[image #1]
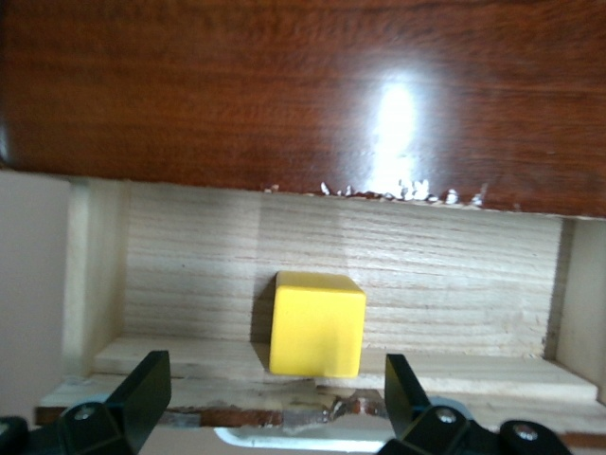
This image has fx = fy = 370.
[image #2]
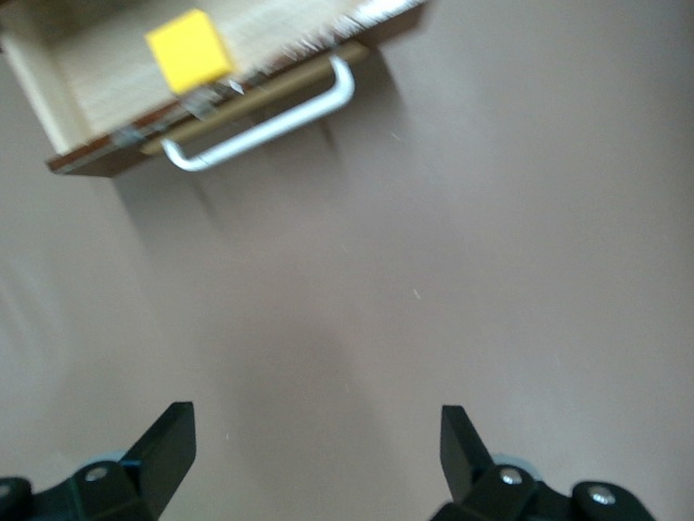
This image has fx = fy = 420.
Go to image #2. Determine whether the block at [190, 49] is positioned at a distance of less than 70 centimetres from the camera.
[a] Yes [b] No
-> a
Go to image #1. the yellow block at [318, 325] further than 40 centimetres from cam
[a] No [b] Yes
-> a
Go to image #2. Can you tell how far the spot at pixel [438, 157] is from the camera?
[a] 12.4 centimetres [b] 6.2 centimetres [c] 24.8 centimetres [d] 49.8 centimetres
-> d
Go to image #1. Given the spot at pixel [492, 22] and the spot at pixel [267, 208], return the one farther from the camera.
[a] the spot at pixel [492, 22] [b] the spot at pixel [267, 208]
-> b
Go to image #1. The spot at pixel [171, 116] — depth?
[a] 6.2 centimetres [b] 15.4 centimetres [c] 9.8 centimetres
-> b
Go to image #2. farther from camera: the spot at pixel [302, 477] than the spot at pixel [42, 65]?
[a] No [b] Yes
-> b
